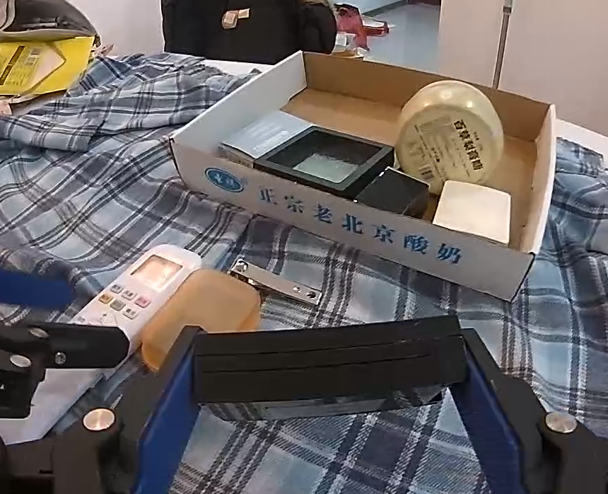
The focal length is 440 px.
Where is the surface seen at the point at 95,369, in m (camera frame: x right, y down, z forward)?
(-0.095, 0.056, 0.177)

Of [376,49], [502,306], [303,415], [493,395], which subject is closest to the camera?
[493,395]

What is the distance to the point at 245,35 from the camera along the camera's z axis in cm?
133.4

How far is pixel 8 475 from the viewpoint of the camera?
0.192ft

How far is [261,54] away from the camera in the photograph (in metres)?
1.37

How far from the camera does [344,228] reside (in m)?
0.25

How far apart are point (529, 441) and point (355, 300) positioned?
0.527 feet

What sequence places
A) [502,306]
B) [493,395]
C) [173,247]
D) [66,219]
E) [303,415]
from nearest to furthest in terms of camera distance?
[493,395], [303,415], [502,306], [173,247], [66,219]

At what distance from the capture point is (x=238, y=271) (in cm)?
23.3

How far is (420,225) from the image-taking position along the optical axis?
8.53 inches

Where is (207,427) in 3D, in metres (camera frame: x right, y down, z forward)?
(-0.043, 0.079, 0.177)

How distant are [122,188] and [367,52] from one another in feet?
8.60

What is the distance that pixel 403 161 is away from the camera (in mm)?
273

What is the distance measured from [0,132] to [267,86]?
273mm

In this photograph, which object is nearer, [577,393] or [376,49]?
[577,393]

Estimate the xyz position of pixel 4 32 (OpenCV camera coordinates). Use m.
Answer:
(-0.489, -0.332, 0.513)

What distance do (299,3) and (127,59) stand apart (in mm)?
986

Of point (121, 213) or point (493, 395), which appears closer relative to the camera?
point (493, 395)

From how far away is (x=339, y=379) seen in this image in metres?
0.10

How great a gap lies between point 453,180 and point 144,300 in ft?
0.65

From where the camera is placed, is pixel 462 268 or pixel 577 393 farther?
pixel 462 268

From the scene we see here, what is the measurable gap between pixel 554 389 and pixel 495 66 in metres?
1.50

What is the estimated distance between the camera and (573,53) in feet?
3.83
